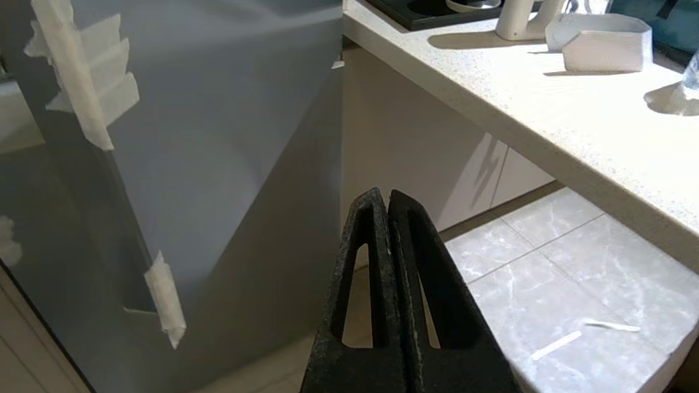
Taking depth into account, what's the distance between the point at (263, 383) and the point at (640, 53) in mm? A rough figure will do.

Roughly 1103 mm.

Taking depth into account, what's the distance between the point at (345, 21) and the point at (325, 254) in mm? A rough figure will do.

Roughly 538 mm.

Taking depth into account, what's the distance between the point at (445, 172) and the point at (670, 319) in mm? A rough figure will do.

Roughly 853 mm.

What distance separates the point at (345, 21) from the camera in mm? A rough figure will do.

Around 891 mm.

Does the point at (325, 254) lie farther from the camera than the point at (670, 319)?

no

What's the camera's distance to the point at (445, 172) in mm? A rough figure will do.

The depth is 1381 mm.

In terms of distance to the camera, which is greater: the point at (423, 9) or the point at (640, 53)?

The point at (423, 9) is further.

